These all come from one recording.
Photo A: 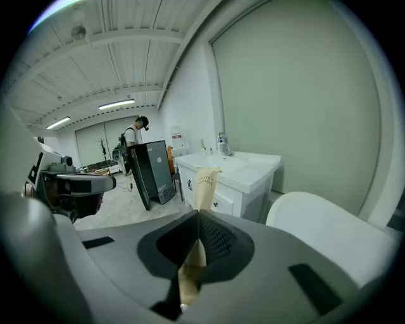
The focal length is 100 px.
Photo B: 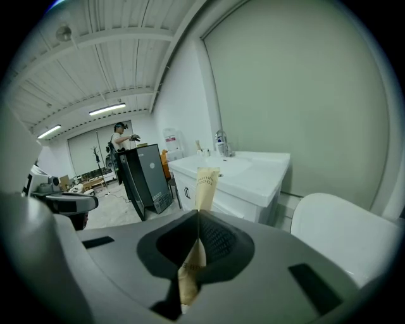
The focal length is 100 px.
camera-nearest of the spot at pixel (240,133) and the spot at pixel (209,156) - the spot at pixel (240,133)
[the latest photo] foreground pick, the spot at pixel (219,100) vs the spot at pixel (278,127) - the spot at pixel (278,127)
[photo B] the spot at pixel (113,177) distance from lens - 283.9 centimeters
